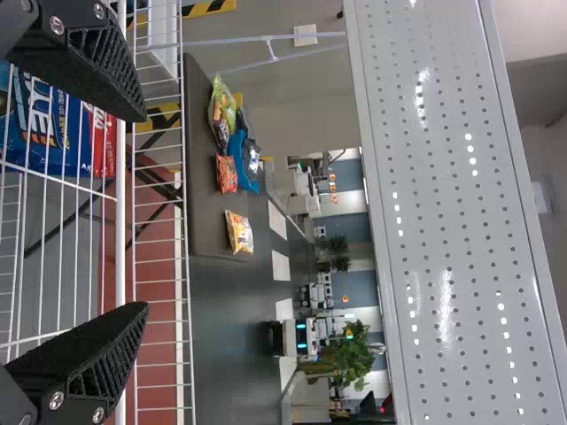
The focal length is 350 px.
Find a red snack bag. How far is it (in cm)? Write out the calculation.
Pixel: (227, 176)
Edge pixels: (226, 156), (228, 192)
Size in the image = sqrt((228 - 226)**2 + (192 - 156)**2) = 36 px
Actual size ~ 16.1 cm
Depth = focal length * actual size / size in the image = 350 * 16.1 / 36 = 156.5 cm
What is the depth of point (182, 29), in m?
2.075
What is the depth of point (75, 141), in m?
0.468
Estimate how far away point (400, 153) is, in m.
0.443
